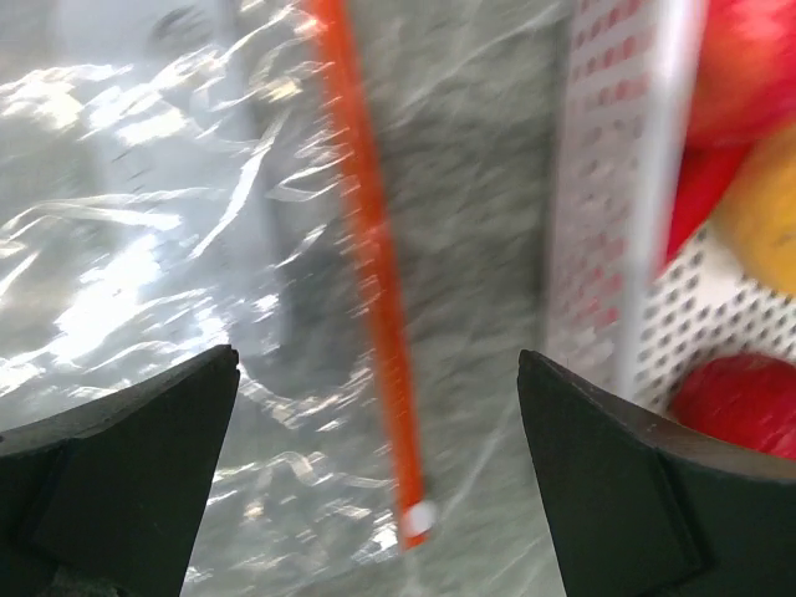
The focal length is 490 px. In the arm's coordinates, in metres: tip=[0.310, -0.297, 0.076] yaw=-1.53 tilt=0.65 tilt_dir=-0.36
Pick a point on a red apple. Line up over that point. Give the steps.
Red apple: at (744, 92)
Where the gripper would land: (342, 302)
Gap right in the image ≈ 0.120 m
Gap up in the image ≈ 0.081 m
Image right, in the arm's axes = (cos(yaw), sin(yaw)) = (cos(-1.53), sin(-1.53)) = (0.041, -0.999)
Image up, in the arm's axes = (-sin(yaw), cos(yaw)) = (0.999, 0.041)
Move = gap right · image right + gap up · image up = 0.120 · (0.041, -0.999) + 0.081 · (0.999, 0.041) = (0.086, -0.117) m
Target = tip + move = (0.310, -0.297) + (0.086, -0.117) = (0.396, -0.414) m
Distance to move = √(0.086² + (-0.117)²) = 0.145 m
Lined up to begin with (within 0.02 m)? 0.145 ≥ 0.02, so no
